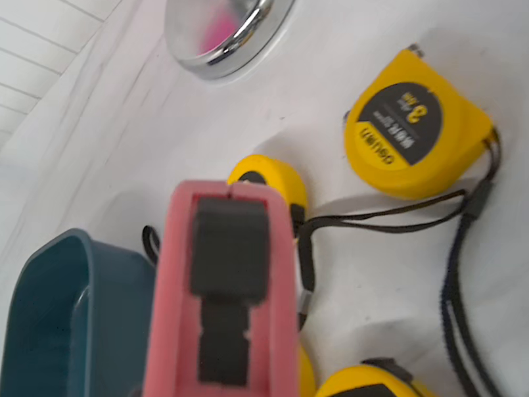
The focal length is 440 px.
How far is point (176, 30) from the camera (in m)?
0.381
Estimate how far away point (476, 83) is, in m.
0.202
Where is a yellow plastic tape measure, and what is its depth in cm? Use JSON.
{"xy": [418, 130], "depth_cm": 19.1}
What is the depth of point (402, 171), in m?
0.191
